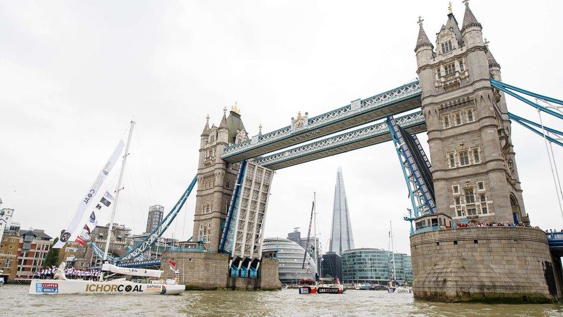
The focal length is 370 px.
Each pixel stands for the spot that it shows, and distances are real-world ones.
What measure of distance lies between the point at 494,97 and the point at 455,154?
24.2 ft

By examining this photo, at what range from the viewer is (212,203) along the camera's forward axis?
62.5m

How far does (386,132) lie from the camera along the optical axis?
150 ft

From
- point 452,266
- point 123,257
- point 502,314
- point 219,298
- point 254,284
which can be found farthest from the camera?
point 123,257

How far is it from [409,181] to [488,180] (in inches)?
304

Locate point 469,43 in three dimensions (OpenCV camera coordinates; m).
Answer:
(18.69, -11.41, 36.99)

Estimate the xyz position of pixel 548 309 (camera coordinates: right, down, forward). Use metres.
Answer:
(16.59, 9.39, 23.10)

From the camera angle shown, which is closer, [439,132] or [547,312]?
[547,312]

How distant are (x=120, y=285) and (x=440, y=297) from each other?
27591mm

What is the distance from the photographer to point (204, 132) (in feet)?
224

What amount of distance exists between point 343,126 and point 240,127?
26.0 metres

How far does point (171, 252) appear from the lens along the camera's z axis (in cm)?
5486

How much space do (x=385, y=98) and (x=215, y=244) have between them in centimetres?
3491

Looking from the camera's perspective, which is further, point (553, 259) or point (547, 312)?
point (553, 259)

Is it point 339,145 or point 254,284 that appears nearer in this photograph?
point 339,145

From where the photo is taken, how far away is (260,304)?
102 feet

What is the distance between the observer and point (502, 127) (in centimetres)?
3719

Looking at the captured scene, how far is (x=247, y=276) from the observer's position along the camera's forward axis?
60125 mm

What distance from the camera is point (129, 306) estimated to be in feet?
81.2

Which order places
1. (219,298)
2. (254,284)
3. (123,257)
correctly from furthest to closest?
(123,257) > (254,284) > (219,298)

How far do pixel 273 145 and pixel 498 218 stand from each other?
32.8m

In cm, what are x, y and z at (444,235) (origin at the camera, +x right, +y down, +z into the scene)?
(1332, 635, 3046)

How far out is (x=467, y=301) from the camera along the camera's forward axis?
26.3m
